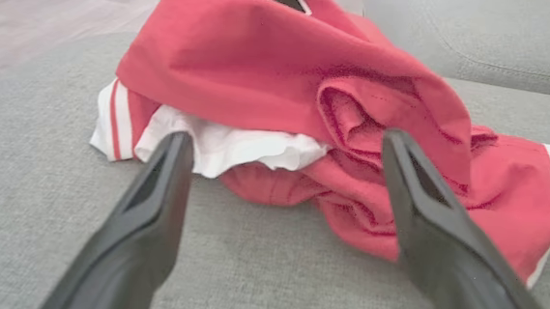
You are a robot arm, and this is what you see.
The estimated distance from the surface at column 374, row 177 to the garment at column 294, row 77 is 6.2cm.
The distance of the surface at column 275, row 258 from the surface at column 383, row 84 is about 9.8cm.
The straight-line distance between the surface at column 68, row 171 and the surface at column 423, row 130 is 19.3cm.
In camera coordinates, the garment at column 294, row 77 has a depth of 23.1cm.
